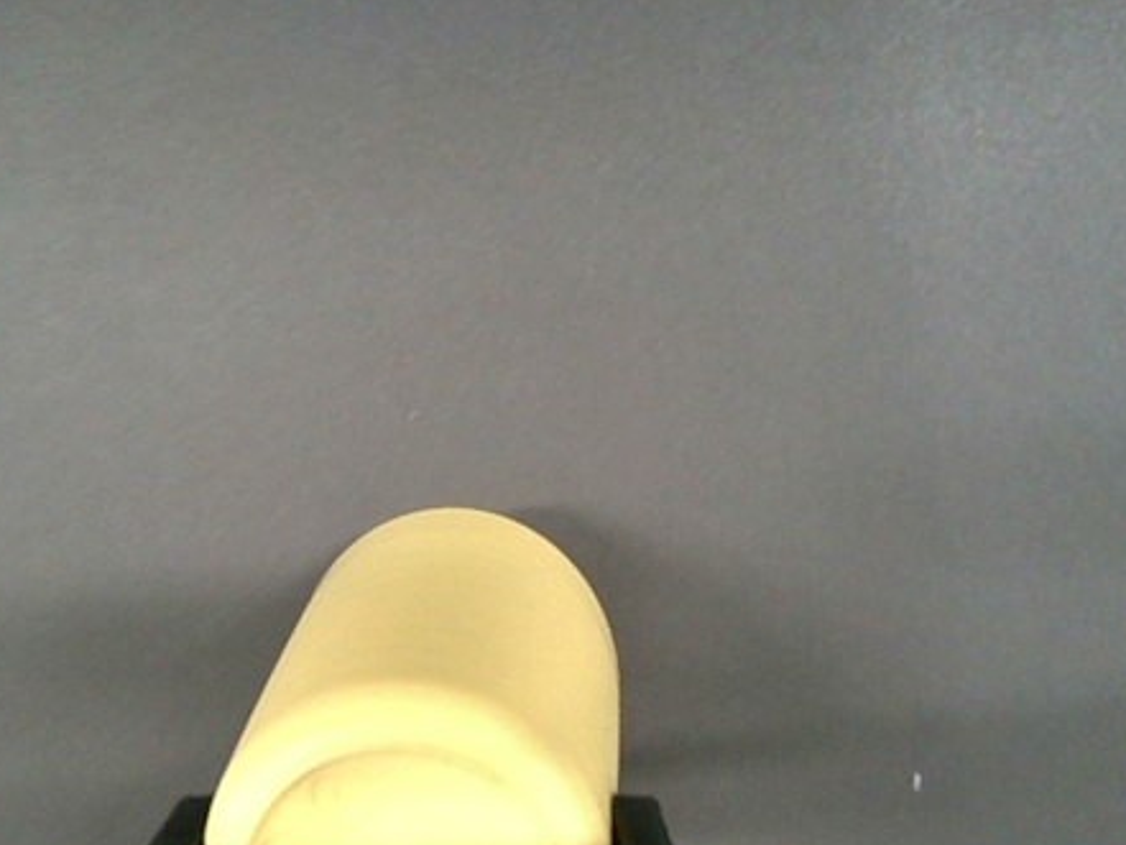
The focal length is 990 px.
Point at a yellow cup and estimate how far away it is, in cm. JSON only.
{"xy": [407, 836], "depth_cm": 13.6}
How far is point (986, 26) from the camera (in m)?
0.21
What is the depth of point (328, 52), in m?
0.22
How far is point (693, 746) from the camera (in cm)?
23.7
